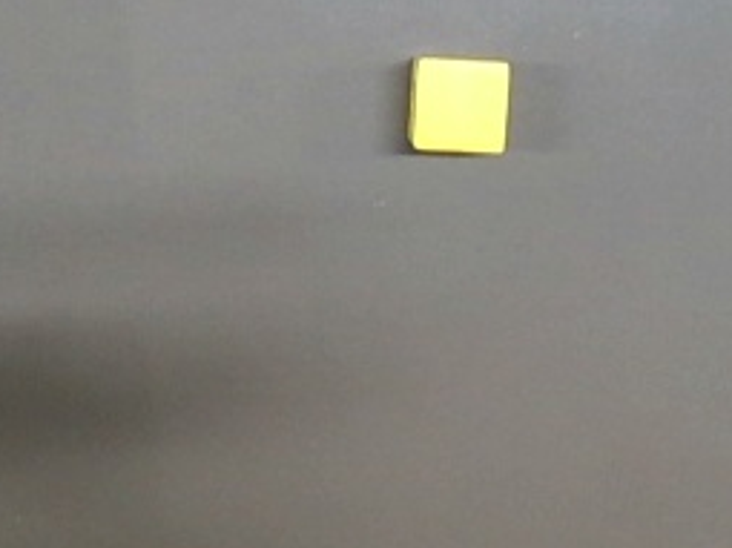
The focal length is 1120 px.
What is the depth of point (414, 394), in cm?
68.1
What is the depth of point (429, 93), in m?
0.614
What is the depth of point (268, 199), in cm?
66.3
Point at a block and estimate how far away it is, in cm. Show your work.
Location: (460, 104)
Endpoints: (409, 107), (509, 107)
Apparent size = 509 - 409 = 100 px
True size ~ 5.5 cm
Distance from the camera = focal length * true size / apparent size = 1120 * 5.5 / 100 = 61.6 cm
